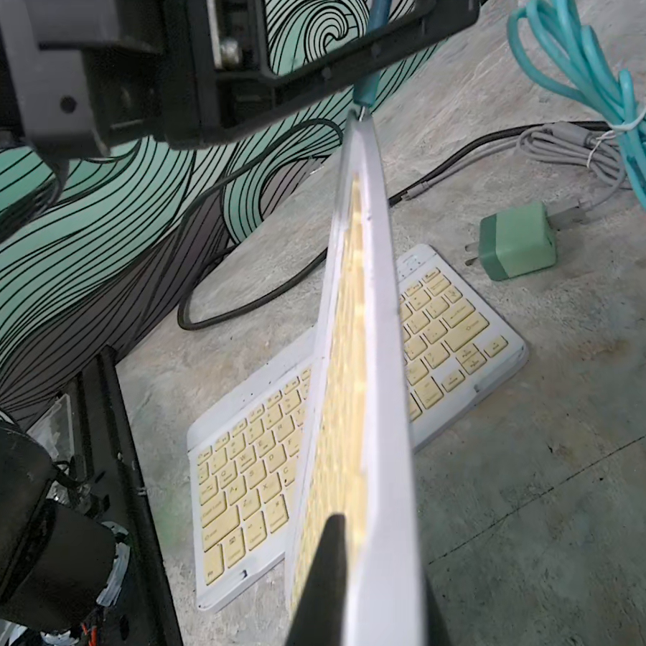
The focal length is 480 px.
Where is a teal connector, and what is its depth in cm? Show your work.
Pixel: (516, 249)
Edges: (505, 210), (524, 273)
Size in pixels = sqrt((524 - 505)^2 + (273 - 210)^2) = 66 px
Physical size: about 4.4 cm
Depth = focal length * physical size / size in pixels = 480 * 4.4 / 66 = 32.0 cm
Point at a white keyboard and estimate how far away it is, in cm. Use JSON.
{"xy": [464, 351], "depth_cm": 31.1}
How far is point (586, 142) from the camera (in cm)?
37.3
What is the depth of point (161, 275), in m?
0.601
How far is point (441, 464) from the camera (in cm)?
27.1
